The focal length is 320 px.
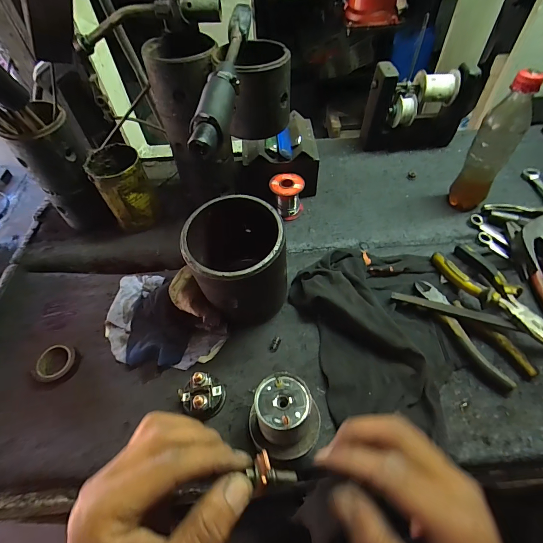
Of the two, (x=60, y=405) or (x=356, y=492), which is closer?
(x=356, y=492)

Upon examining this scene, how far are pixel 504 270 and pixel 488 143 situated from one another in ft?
0.596

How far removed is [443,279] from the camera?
0.434 m

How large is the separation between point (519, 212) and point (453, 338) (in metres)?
0.264

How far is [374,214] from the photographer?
0.519m

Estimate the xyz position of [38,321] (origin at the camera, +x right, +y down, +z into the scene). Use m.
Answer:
(-0.318, 0.069, 0.432)

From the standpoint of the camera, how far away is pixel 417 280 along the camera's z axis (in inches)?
17.13

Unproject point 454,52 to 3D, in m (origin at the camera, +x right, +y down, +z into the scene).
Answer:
(0.544, -0.651, 0.939)

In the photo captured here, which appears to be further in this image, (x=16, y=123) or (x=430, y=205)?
(x=430, y=205)

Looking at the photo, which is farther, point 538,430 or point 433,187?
point 433,187

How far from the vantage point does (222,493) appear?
181 mm

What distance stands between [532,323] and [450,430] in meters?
0.152

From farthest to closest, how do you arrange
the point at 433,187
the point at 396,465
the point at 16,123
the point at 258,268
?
the point at 433,187 > the point at 16,123 > the point at 258,268 > the point at 396,465

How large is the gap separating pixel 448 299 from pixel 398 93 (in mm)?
370

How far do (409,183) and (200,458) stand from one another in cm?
54.9

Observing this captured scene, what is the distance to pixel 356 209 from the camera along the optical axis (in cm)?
52.9

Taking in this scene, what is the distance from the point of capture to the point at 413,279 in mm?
438

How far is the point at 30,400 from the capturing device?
1.208ft

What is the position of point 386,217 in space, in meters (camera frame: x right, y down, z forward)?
(0.187, -0.088, 0.514)

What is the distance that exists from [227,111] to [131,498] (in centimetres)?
27.7

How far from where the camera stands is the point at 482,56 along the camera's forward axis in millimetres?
939

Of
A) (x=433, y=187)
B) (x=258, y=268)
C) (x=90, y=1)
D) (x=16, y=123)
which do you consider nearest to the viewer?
(x=258, y=268)

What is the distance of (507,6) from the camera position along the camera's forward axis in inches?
33.12
